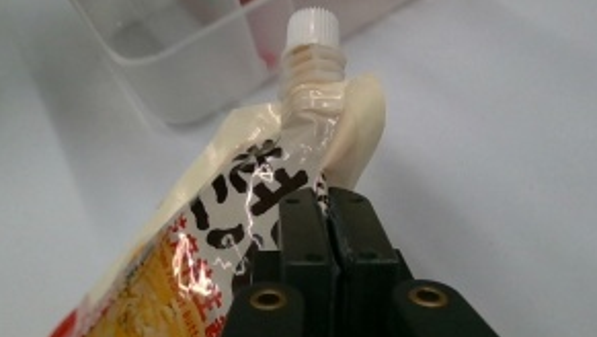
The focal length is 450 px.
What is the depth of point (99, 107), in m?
0.259
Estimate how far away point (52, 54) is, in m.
0.302
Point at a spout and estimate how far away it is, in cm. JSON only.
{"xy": [312, 33], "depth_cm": 15.1}
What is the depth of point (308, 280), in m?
0.077
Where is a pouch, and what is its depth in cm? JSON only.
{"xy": [187, 255], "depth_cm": 12.8}
